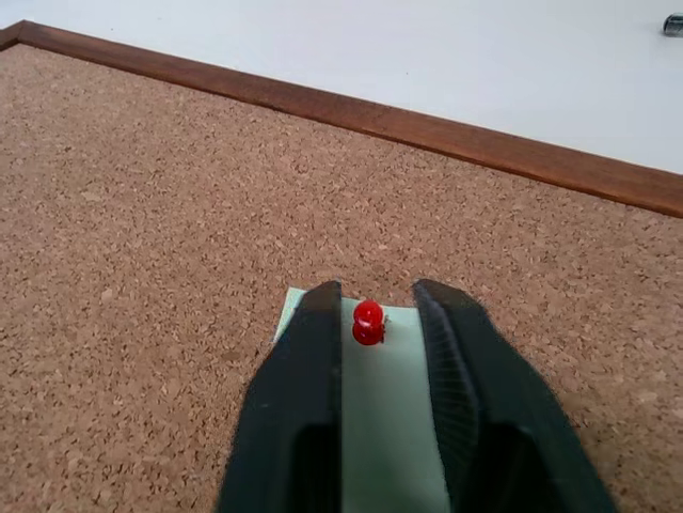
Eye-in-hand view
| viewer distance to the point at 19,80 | 199 mm |
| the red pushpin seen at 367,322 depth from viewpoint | 95 mm |
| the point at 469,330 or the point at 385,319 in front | the point at 469,330 |
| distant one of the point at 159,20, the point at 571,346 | the point at 159,20 |
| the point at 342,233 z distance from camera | 126 mm |
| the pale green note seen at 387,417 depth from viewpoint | 91 mm |
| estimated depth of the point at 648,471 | 82 mm |
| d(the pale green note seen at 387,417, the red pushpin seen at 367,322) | 21 mm |
